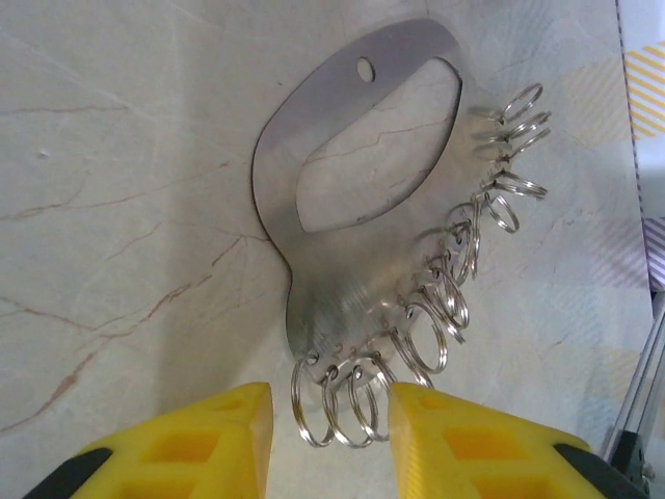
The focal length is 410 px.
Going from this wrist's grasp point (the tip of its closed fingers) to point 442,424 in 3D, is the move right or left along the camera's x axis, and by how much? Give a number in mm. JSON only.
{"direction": "right", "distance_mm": 19}

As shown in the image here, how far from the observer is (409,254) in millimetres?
142

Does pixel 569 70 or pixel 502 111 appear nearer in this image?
pixel 502 111

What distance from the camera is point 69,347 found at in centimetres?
7.4

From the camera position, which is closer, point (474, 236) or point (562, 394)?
point (474, 236)

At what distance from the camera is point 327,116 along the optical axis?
0.388ft

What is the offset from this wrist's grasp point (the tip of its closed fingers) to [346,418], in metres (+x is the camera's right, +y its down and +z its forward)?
(0.005, 0.014, 0.028)

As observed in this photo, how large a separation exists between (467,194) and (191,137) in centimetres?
11.9

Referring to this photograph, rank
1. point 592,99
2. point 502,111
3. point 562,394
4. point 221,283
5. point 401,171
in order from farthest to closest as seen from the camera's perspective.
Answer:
point 592,99 → point 562,394 → point 502,111 → point 401,171 → point 221,283

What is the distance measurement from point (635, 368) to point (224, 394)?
0.405m

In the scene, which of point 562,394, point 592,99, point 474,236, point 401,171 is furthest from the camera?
point 592,99

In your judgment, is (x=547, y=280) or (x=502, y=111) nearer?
(x=502, y=111)

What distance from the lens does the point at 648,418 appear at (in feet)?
1.244

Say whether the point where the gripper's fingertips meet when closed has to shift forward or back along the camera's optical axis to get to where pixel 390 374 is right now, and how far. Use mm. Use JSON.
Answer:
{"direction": "forward", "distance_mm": 39}

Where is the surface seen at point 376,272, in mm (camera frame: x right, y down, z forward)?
(16, 7, 130)

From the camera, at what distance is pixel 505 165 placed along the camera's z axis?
192 millimetres

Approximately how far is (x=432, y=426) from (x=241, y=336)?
0.160ft

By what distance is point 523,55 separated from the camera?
21.1 centimetres

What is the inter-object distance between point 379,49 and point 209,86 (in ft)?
0.218

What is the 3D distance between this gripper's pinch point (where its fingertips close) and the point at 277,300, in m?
0.029

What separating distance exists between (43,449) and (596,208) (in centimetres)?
33.5

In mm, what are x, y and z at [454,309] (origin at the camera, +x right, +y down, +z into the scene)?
(49, 22, 155)

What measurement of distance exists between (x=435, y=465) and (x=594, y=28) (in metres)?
0.359

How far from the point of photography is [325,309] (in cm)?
11.6

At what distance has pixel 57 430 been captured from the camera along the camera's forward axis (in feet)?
0.238

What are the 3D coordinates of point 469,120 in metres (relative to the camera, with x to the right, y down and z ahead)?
(0.060, -0.055, 0.172)

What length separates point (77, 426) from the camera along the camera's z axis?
7.5cm
